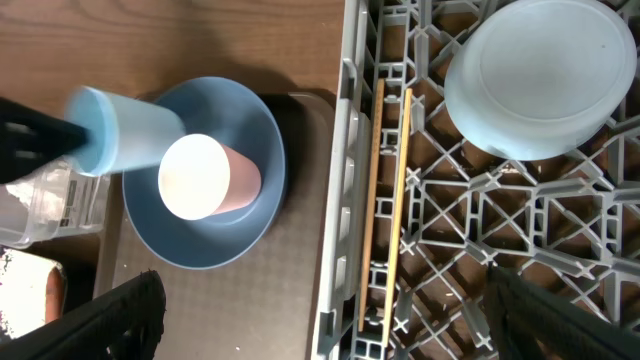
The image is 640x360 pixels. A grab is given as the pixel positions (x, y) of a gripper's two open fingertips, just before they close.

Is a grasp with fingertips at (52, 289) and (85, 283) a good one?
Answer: Yes

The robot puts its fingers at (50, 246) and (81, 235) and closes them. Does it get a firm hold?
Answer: No

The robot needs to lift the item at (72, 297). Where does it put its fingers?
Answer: [[63, 254], [65, 320]]

